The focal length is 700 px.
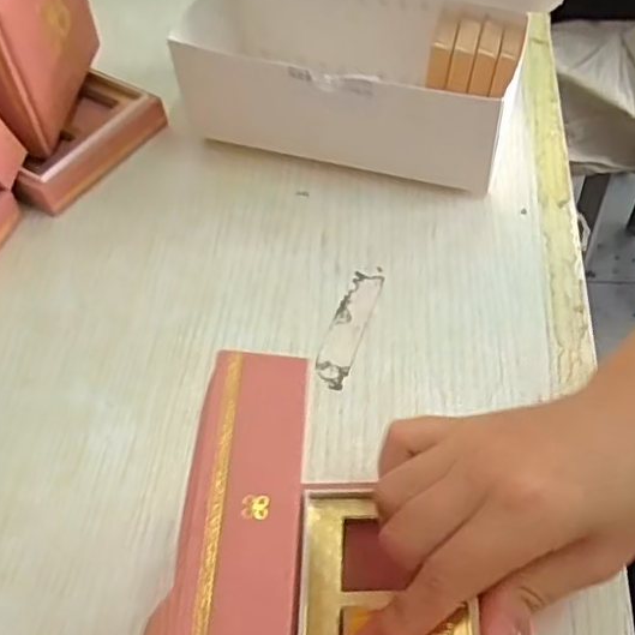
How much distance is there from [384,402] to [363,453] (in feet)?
0.084

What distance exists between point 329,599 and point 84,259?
8.76 inches

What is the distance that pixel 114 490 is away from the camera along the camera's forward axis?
293 mm

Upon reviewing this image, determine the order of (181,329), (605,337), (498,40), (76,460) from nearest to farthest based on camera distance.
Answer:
(76,460), (181,329), (498,40), (605,337)

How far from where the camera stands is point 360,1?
0.410 m

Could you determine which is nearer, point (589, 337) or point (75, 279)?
point (589, 337)

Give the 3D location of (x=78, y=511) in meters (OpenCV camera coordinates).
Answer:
(-0.095, 0.080, 0.288)

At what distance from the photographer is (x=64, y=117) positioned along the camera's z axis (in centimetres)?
41.0

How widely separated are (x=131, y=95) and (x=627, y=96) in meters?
0.507

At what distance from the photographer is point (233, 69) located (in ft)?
1.213

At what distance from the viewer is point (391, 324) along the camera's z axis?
0.331 m

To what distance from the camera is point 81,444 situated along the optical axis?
0.306 metres

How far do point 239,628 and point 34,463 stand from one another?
0.590ft

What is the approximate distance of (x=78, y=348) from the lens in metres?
0.338

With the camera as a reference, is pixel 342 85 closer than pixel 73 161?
Yes

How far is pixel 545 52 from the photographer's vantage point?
452mm

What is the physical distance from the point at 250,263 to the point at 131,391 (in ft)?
0.291

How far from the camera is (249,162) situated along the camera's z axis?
40.6 centimetres

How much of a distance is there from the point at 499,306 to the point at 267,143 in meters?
0.158

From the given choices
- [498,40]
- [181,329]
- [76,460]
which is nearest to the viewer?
[76,460]

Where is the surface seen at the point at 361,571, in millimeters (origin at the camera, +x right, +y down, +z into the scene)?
(16, 94, 245)

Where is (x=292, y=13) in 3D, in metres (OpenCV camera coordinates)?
(-0.011, -0.169, 0.427)

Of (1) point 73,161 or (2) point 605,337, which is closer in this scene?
(1) point 73,161
